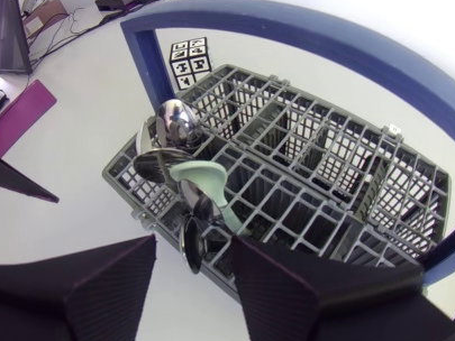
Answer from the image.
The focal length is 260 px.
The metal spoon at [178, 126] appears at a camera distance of 15.9 cm.
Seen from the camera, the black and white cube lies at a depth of 35.4 cm.
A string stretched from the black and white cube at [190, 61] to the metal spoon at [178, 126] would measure 24.0 cm.
